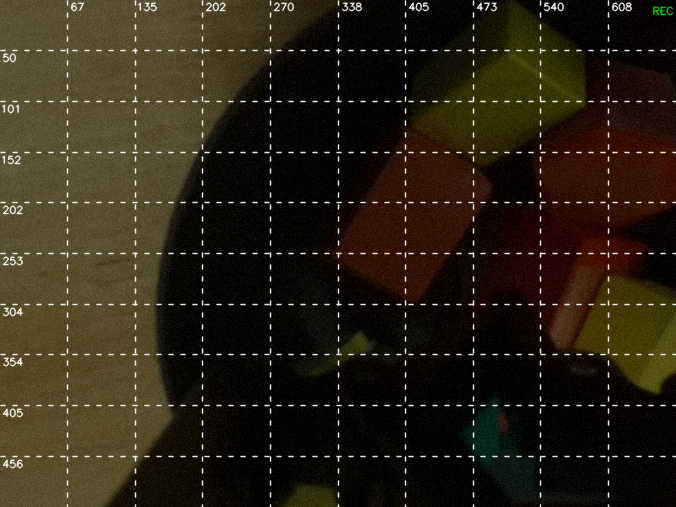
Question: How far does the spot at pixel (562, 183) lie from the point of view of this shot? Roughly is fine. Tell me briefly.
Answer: 7 inches from the camera.

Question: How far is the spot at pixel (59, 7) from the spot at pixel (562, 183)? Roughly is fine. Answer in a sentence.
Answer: That's roughly 6 inches.

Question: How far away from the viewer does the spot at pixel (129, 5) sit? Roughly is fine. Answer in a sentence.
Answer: Its depth is about 8 inches.

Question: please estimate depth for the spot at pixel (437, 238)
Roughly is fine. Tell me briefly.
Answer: 8 inches.

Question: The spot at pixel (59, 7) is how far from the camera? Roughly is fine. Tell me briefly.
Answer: Estimated at 8 inches.

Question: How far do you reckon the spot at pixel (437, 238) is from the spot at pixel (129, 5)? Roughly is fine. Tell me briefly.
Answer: ~4 inches

